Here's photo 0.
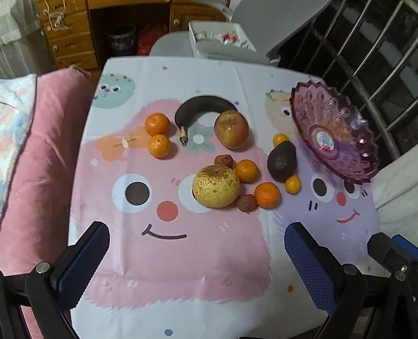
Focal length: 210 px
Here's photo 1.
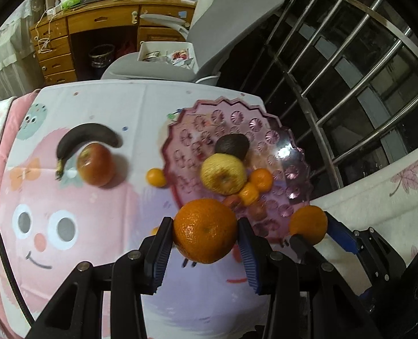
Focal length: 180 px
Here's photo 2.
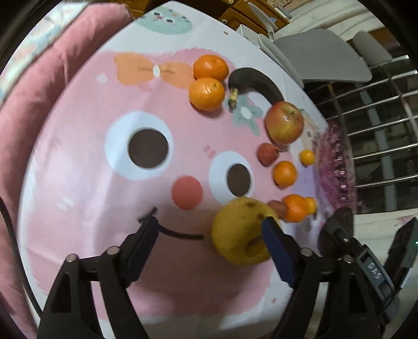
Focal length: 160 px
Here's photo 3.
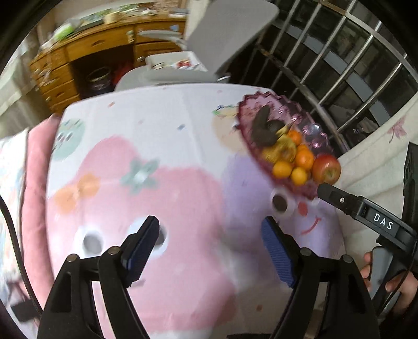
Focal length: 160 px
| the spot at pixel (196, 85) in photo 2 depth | 15.1 centimeters |
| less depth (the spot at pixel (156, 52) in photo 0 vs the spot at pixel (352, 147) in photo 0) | the spot at pixel (352, 147) in photo 0 |
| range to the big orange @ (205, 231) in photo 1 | 10.0 centimeters |
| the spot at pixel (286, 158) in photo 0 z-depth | 35.0 centimeters |
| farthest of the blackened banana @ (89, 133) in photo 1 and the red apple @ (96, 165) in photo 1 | the blackened banana |
